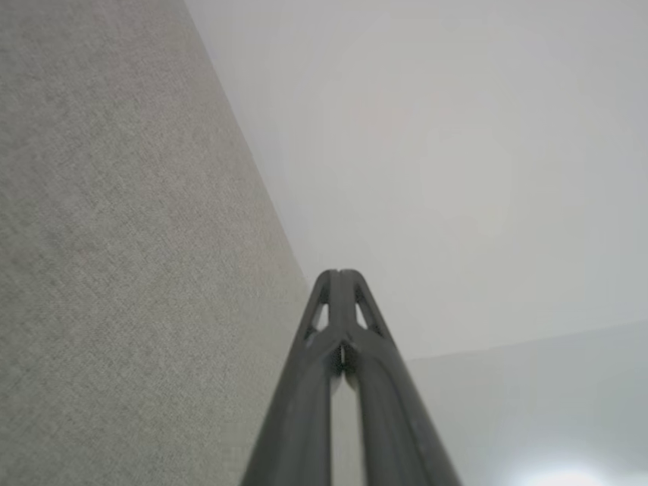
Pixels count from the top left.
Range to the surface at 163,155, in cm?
The camera is 24.6 centimeters from the surface at 163,155.

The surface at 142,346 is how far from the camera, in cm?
About 19.8 centimeters.

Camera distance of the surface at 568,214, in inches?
It's 20.5 inches away.

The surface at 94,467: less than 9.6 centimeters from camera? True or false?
False

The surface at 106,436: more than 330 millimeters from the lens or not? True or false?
False

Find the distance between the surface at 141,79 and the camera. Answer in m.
Approximately 0.242 meters.

